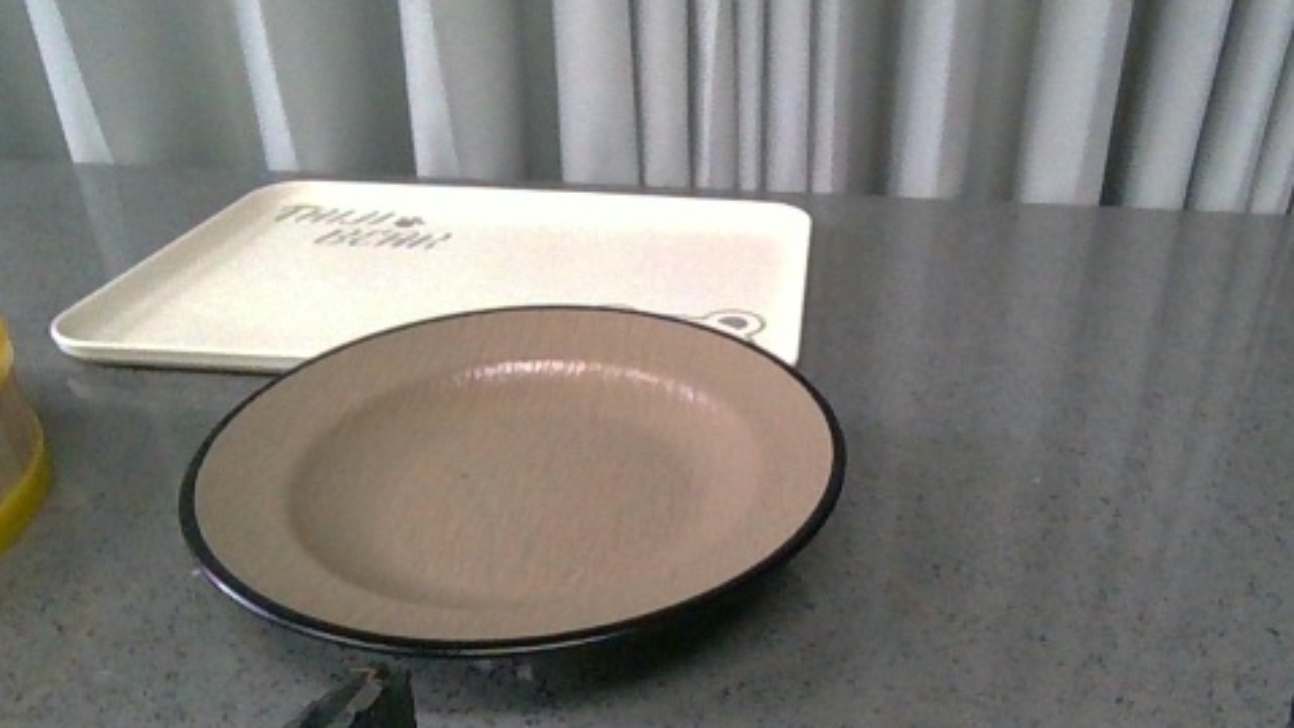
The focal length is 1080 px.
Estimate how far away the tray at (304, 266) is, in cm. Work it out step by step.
True size ≈ 38.7 cm
Opposite edges: (117, 277), (805, 277)
Apparent size = 805 - 117 = 688 px
Distance = focal length × true size / apparent size = 1080 × 38.7 / 688 = 60.8 cm
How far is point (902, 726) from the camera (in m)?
0.329
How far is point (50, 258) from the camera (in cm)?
66.5
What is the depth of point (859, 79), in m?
0.763
